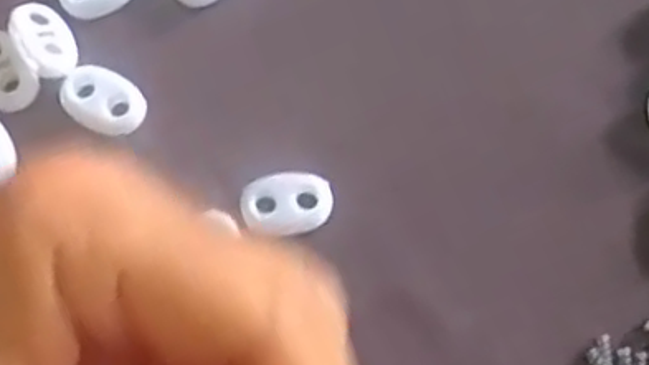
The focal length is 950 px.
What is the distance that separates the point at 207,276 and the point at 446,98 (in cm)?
11.8

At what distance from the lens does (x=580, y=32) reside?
25.8 centimetres

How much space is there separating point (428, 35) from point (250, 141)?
57 millimetres

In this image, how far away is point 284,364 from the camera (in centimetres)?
15.4

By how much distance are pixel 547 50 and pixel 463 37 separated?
2.3cm

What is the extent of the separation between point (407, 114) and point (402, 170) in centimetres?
1.6

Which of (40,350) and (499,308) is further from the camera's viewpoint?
(499,308)

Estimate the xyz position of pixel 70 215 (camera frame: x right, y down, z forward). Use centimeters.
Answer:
(-4.0, 0.5, 15.1)

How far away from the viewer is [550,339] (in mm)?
236

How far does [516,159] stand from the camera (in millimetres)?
250

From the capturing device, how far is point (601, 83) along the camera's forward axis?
0.837ft

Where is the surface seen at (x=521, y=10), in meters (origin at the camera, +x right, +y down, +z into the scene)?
(0.054, -0.047, 0.259)

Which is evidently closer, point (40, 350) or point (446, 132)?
point (40, 350)

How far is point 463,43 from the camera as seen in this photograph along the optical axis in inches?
10.12

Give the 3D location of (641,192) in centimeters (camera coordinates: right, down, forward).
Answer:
(8.2, 0.3, 24.6)

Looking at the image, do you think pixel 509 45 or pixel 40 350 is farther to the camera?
pixel 509 45

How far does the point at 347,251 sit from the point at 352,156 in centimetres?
2.6

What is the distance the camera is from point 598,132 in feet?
0.826

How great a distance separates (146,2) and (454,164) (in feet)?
0.306

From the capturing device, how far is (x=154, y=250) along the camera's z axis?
15.3 cm

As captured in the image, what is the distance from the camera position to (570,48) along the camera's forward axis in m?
0.257
